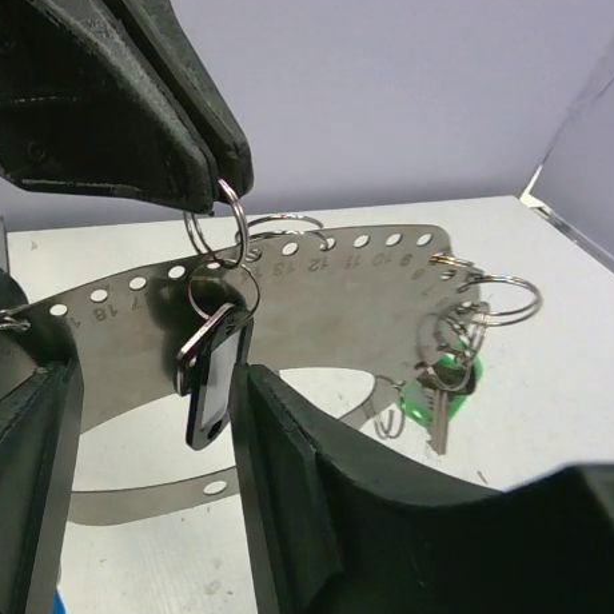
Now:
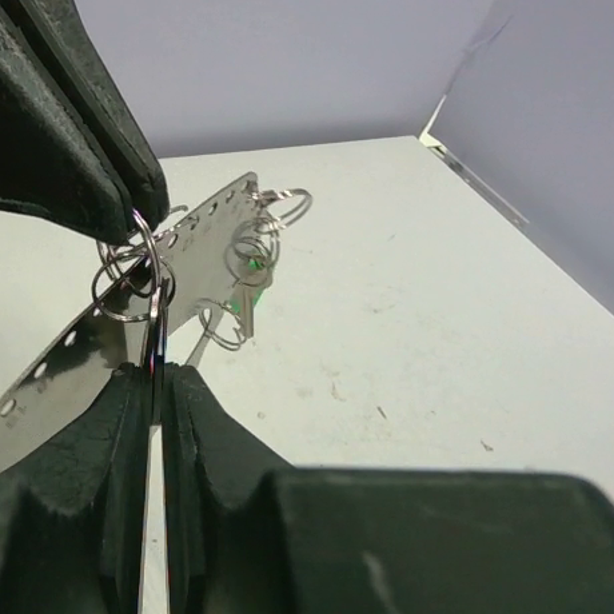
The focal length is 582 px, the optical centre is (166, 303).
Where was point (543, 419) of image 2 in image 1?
out of view
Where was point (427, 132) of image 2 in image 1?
[529, 193]
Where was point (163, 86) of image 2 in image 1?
[253, 144]
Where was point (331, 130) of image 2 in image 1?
[424, 189]
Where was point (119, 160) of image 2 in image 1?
[213, 128]
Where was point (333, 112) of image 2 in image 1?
[425, 172]
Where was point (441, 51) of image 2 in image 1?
[541, 109]
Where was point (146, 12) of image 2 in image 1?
[238, 75]
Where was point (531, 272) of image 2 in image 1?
out of view
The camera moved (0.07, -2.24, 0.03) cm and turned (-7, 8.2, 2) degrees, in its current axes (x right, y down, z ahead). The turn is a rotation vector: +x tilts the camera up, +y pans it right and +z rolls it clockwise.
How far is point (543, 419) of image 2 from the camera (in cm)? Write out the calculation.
Same point in image 1: out of view, so can't triangulate
Depth ≈ 52.3 cm
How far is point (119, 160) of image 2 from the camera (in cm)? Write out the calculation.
Same point in image 1: (213, 128)
Lens distortion: small
Corrected for the turn = (213, 128) rotated by (7, -8.2, -2) degrees = (122, 47)
Parallax in y = 47 − 160 = -113 px
Pixels from centre = 47 − 303 = -256 px
Depth = (focal length × move down − pixels from centre × move ahead) / parallax = (582 × (-2.24) − (-256) × 0.03) / (-113) = (-1303.68 − (-7.68)) / (-113) = -1296 / (-113) = 11.5 cm
